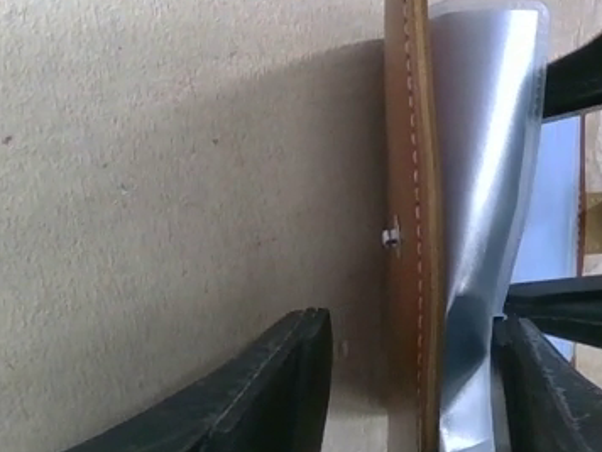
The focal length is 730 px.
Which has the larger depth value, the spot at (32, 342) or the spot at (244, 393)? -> The spot at (32, 342)
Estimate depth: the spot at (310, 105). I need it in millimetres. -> Roughly 176 millimeters
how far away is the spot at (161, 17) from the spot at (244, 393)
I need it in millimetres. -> Roughly 87 millimeters
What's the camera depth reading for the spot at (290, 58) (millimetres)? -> Roughly 172 millimeters
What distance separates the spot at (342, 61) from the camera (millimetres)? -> Roughly 180 millimeters
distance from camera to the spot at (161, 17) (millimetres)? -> Roughly 155 millimeters
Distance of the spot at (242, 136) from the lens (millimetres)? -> Roughly 166 millimeters
